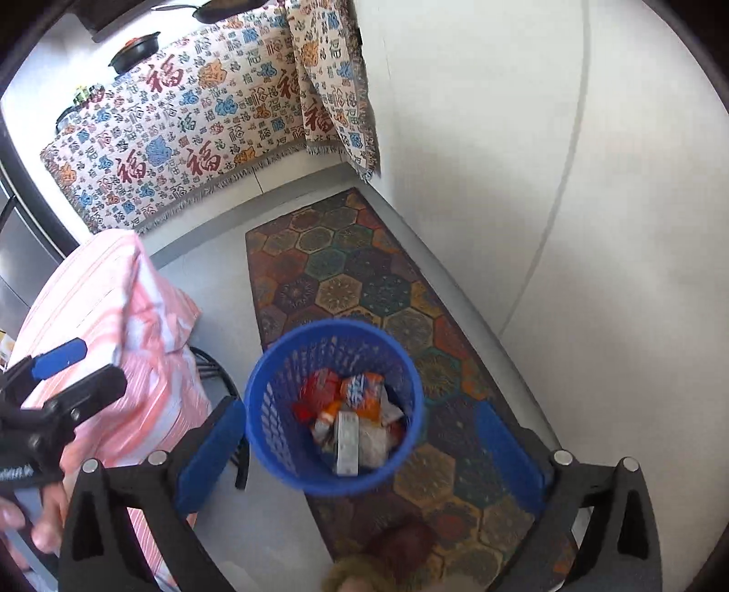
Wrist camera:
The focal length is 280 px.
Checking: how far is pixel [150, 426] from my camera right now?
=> 10 inches
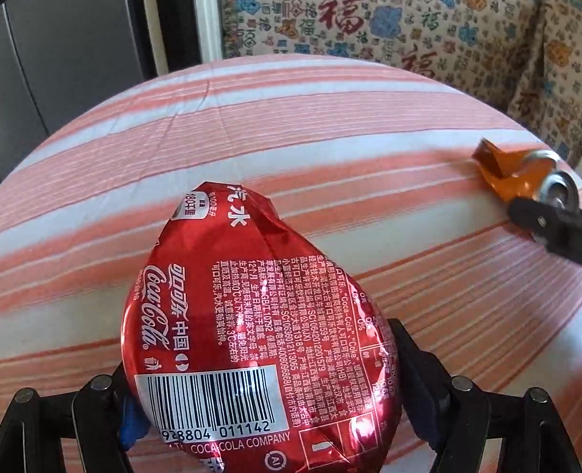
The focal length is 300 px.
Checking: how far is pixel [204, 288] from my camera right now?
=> 3 inches
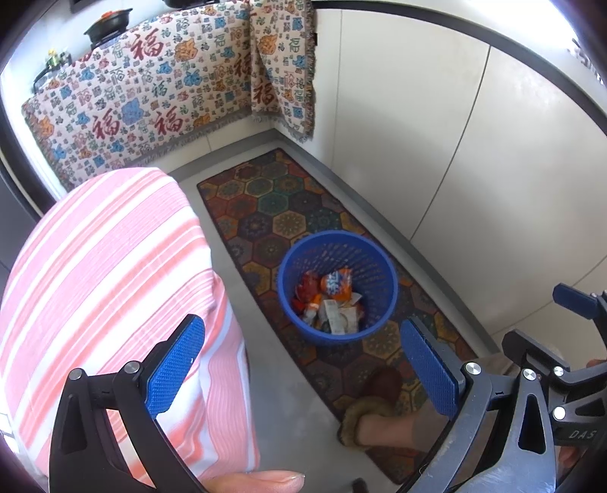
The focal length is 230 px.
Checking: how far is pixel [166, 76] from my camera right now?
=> 23 inches
